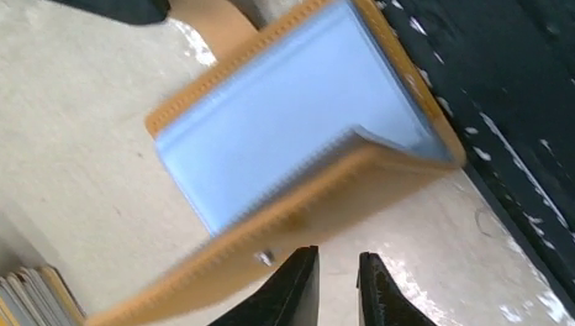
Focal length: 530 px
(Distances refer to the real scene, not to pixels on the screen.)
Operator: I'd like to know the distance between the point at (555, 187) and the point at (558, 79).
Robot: 36 mm
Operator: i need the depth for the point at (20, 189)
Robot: 272 mm
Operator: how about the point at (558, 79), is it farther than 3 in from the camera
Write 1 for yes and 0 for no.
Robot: 1
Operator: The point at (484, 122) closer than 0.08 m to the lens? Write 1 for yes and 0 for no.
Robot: 0
